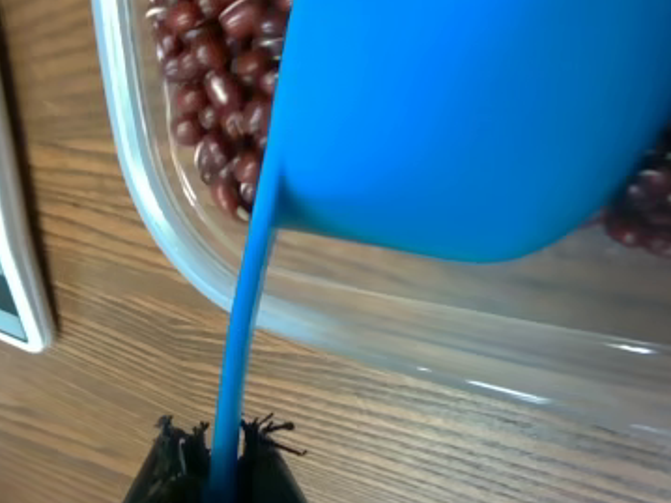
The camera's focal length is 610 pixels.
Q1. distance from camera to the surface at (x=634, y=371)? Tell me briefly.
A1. The camera is 16.6 centimetres from the surface at (x=634, y=371).

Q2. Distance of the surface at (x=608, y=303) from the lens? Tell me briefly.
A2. 16.3 centimetres.

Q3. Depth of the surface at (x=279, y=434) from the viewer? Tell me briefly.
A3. Maybe 23.7 centimetres.

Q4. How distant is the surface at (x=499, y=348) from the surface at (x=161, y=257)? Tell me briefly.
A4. I get 13.1 centimetres.

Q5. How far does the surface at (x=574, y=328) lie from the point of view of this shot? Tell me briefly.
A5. Depth: 16.9 centimetres.

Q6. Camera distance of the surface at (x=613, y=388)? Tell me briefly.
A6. I'd say 17.0 centimetres.

